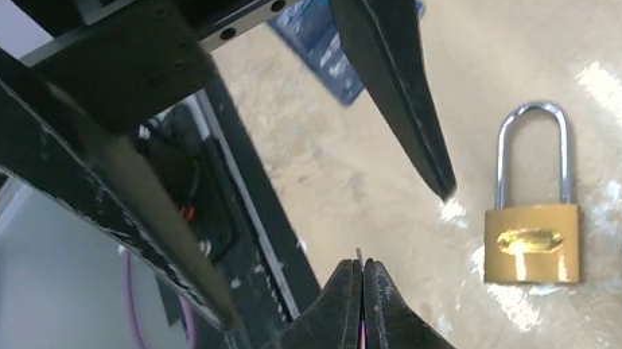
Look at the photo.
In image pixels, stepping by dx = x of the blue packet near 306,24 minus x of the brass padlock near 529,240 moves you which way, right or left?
Left.

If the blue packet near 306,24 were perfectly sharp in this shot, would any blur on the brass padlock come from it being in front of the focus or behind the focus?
In front of the focus.

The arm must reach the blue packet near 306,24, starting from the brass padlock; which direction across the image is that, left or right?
Left.

